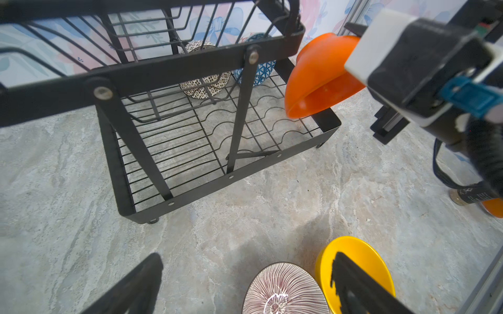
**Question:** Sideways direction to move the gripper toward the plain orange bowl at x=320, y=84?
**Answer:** Right

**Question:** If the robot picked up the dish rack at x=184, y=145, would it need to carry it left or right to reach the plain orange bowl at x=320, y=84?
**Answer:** Right

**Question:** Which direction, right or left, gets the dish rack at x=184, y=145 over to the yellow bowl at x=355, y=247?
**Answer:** Right

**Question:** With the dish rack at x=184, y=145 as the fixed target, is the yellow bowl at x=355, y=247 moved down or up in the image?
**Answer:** Up

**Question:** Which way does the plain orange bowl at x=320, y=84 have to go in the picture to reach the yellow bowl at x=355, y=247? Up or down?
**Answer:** Down

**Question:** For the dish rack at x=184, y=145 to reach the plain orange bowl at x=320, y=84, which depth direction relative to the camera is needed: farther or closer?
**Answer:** Closer

